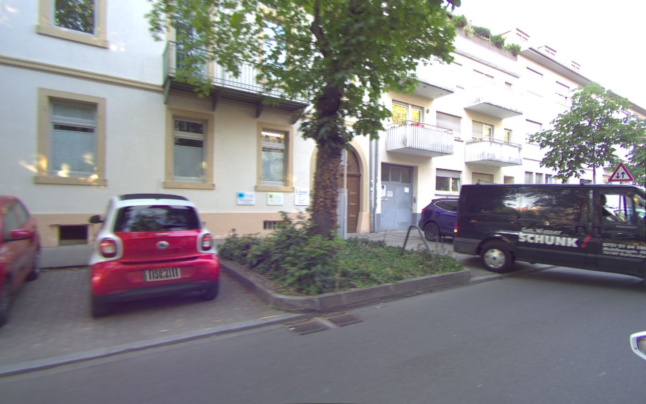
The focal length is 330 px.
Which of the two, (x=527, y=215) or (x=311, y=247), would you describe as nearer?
(x=311, y=247)

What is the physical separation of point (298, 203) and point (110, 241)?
320 inches

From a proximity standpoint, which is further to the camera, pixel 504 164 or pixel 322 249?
pixel 504 164

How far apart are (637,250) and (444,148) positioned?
939cm

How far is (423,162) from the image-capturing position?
16.0 meters

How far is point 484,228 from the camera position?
25.4 ft

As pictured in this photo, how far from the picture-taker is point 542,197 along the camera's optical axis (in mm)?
7062

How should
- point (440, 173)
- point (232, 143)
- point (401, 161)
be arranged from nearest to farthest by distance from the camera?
1. point (232, 143)
2. point (401, 161)
3. point (440, 173)

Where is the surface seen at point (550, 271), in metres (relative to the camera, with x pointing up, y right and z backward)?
(-1.53, 5.34, -7.87)

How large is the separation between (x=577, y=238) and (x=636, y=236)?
873 millimetres

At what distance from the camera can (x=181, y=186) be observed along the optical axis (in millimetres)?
10015

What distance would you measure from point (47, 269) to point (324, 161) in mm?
5713

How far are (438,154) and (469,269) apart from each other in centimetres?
1018

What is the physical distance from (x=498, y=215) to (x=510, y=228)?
1.19 feet

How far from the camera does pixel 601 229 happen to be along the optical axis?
6.36 metres

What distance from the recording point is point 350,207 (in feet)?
46.0

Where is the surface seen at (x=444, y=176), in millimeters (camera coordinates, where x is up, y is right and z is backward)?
(1523, 6782, -18876)

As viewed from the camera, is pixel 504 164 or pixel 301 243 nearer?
pixel 301 243

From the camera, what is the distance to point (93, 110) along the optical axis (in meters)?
8.91

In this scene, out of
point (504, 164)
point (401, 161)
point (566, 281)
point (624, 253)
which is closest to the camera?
point (624, 253)

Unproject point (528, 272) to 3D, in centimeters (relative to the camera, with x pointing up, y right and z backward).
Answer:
(-151, 465, -759)

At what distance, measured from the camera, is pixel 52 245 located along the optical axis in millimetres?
8248

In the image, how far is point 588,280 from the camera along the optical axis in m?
6.92
